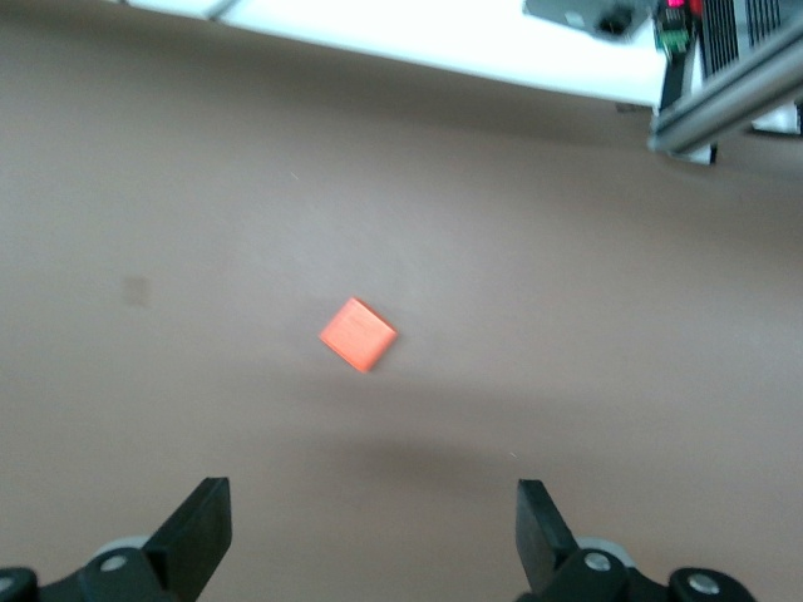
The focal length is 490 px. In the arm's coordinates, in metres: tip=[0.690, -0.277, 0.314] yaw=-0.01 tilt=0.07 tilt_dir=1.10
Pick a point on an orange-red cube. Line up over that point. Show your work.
Orange-red cube: pixel (359, 334)
Where the gripper would land: (385, 361)
Offset right in the picture ≈ -0.022 m
Offset up in the picture ≈ 0.032 m
Picture right, in the arm's axes = (cos(yaw), sin(yaw)) = (cos(-0.01), sin(-0.01)) = (1.000, -0.010)
Picture up, in the arm's axes = (-sin(yaw), cos(yaw)) = (0.010, 1.000)
Move = offset right · picture right + offset up · picture up = -0.022 · (1.000, -0.010) + 0.032 · (0.010, 1.000) = (-0.022, 0.032) m
Goal = tip + move = (0.690, -0.277) + (-0.022, 0.032) = (0.668, -0.245) m
Length of the move = √((-0.022)² + 0.032²) = 0.039 m
Already lined up (within 0.02 m)? 0.039 ≥ 0.02, so no
